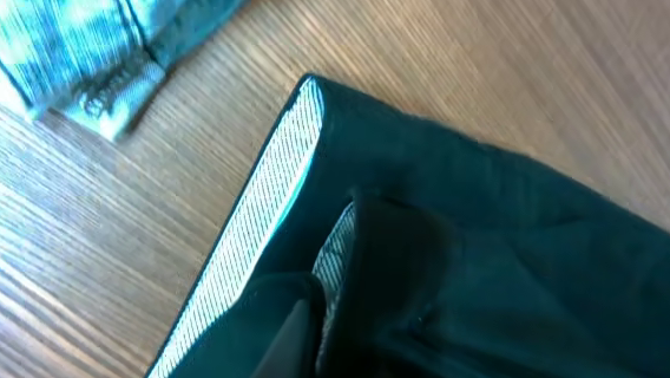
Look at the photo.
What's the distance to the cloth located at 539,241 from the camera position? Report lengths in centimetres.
21.9
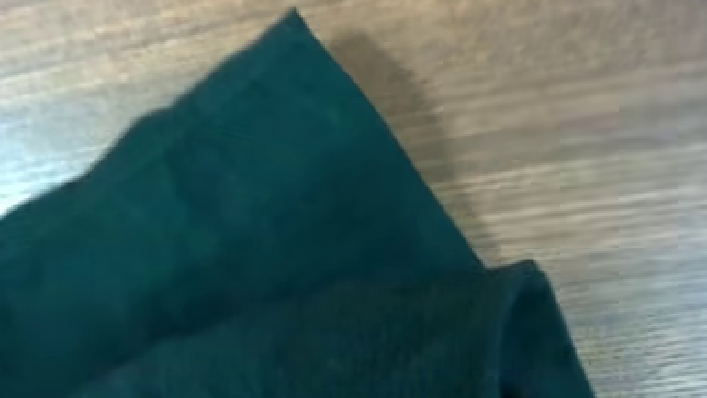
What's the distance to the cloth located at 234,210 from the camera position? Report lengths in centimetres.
19.1
